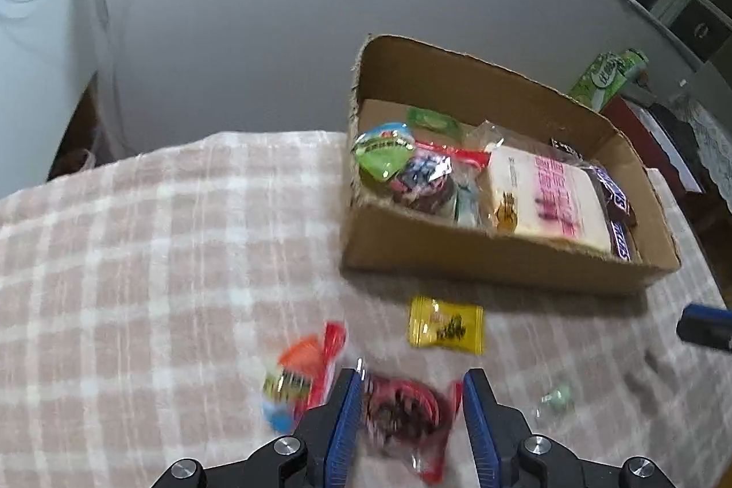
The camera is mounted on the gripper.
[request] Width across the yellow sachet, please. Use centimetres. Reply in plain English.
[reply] About 2.5cm across.
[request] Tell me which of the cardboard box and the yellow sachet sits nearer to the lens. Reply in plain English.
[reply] The closer one is the yellow sachet.
